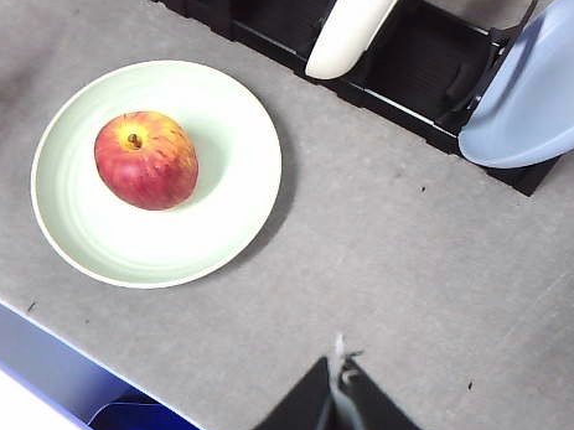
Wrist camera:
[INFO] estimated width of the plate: 8 in
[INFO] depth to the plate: 18 in
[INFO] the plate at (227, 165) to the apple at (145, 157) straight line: 3 in
